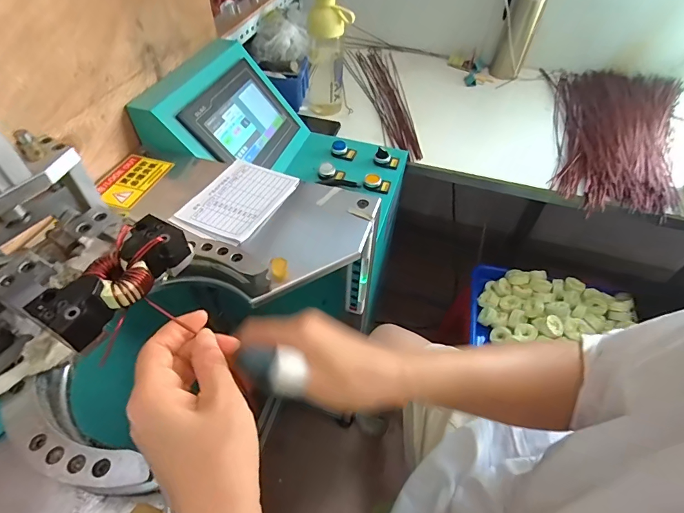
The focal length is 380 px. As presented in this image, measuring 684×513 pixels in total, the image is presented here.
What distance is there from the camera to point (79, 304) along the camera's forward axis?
0.741 feet

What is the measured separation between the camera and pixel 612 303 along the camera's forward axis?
0.739 metres

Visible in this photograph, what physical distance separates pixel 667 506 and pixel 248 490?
20.9 centimetres

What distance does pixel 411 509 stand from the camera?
45.0 centimetres

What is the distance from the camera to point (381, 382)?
0.280 metres

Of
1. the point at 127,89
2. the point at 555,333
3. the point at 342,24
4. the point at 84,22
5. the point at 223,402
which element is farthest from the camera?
the point at 342,24

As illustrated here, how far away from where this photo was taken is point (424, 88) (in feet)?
3.351

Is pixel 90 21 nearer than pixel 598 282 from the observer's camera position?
Yes

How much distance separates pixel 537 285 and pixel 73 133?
2.587ft

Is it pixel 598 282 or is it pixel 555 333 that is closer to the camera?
pixel 555 333

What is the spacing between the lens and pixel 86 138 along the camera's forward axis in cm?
48.1

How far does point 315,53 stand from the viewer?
2.649ft

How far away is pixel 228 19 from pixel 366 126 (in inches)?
13.94

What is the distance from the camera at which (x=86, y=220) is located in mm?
304

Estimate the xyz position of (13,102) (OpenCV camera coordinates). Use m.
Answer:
(-0.336, -0.158, 0.390)

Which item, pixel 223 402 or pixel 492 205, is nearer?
pixel 223 402

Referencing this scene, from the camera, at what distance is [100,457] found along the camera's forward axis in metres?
0.251

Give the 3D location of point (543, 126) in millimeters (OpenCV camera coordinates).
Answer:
(531, -344, 1025)

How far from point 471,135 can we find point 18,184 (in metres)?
1.082

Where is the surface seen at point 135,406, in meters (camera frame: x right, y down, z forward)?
(-0.115, 0.084, 0.212)

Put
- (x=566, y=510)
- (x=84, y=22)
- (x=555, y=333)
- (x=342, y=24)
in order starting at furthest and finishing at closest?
(x=342, y=24) → (x=555, y=333) → (x=84, y=22) → (x=566, y=510)

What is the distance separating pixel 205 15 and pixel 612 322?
90.6cm

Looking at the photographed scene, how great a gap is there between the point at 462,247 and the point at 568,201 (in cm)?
83.2
